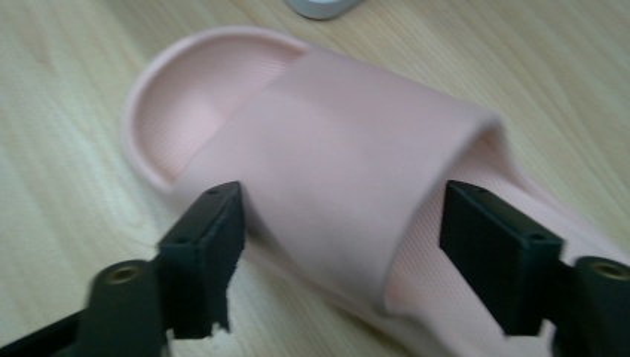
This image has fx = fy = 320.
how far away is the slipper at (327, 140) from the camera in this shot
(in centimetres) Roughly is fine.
11 cm

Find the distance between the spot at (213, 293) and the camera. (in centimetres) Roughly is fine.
7 cm

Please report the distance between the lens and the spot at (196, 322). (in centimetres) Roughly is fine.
7 cm

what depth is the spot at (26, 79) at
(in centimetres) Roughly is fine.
17 cm

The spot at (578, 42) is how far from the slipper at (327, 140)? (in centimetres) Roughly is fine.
19 cm

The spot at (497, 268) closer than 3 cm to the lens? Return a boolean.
false

